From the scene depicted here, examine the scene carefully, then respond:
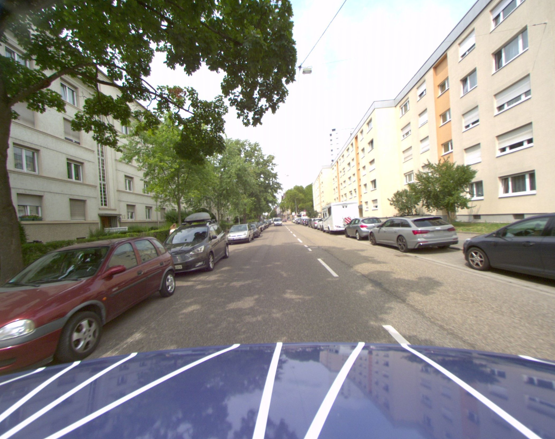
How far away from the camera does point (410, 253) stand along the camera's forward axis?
30.9ft

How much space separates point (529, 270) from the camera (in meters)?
4.79

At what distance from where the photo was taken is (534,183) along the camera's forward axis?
14.4 meters

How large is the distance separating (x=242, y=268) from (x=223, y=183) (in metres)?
21.8

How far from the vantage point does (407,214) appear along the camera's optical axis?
25882 mm

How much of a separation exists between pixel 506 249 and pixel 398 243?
4.79 m

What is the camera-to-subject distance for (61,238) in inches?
679

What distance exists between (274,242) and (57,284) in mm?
13458

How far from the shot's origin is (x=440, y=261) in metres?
8.36

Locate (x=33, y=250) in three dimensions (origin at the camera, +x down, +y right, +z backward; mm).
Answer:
(1051, -8351, -8410)

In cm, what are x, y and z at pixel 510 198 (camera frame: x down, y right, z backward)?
(-131, 1496, -1535)

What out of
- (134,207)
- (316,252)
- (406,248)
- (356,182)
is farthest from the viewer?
(356,182)

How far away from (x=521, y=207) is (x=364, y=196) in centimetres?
2436

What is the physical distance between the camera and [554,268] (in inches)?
173

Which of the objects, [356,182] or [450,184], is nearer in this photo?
[450,184]

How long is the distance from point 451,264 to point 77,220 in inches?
944

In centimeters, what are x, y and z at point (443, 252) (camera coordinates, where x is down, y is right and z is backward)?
(132, 668, -967)

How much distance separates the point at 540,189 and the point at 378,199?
62.3 ft

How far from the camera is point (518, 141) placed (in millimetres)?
14745

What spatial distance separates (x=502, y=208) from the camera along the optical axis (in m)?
16.1

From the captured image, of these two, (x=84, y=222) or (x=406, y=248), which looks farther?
(x=84, y=222)

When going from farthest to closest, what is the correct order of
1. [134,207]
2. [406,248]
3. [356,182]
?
[356,182]
[134,207]
[406,248]
